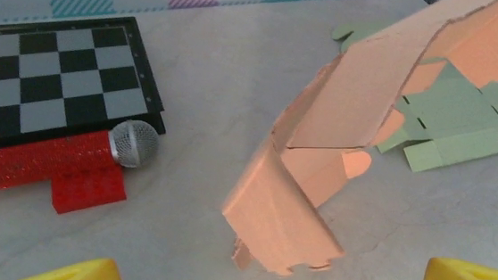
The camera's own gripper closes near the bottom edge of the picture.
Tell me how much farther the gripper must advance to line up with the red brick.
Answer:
21.6 centimeters or so.
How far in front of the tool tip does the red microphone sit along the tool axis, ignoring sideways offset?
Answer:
Around 23.1 centimeters forward.
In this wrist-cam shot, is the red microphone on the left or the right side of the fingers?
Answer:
Going by the photo, left.
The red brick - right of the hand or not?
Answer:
No.
